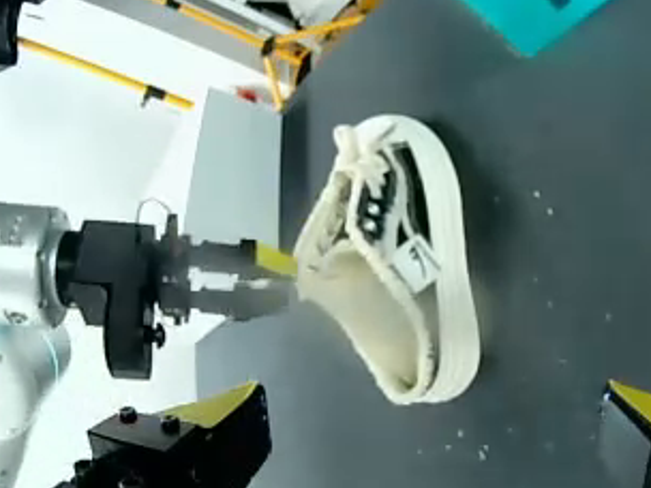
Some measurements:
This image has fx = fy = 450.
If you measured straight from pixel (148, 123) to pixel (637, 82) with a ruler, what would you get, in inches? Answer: 80.4 inches
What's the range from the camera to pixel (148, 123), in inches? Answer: 76.4 inches
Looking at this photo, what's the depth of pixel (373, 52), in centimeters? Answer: 54.8 centimeters
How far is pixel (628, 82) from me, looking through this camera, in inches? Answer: 9.7 inches
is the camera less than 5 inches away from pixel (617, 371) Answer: no
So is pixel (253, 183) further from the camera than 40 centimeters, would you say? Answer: yes
